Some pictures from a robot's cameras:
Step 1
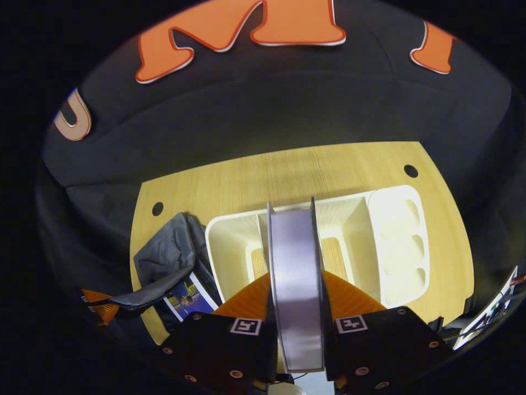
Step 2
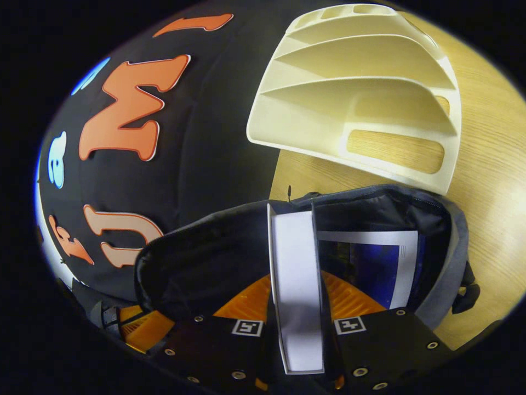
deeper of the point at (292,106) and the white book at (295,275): The point at (292,106).
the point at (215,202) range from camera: 595 millimeters.
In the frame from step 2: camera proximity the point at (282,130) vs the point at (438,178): The point at (438,178).
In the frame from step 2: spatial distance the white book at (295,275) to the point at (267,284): 31 millimeters.
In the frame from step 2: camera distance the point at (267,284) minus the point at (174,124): -286 millimeters.
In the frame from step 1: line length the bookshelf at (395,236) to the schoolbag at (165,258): 530 millimeters.
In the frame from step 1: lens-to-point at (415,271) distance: 177 millimeters.
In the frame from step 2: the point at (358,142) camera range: 250 millimeters.
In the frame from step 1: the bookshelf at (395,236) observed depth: 206 millimeters.
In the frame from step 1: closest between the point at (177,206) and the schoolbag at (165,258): The schoolbag at (165,258).
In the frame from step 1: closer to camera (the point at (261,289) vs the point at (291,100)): The point at (261,289).
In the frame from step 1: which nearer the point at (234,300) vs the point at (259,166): The point at (234,300).
